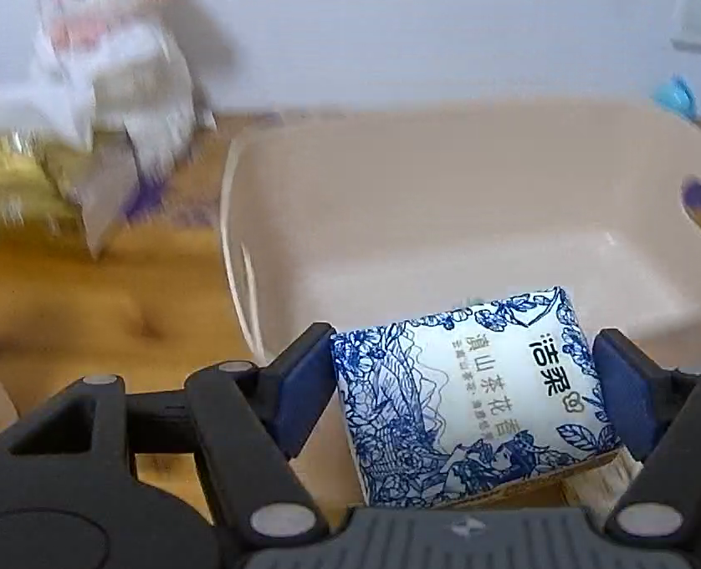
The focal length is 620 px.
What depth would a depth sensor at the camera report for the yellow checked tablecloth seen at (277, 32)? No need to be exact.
I can't see the yellow checked tablecloth here.
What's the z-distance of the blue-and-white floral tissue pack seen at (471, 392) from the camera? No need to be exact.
5 inches.
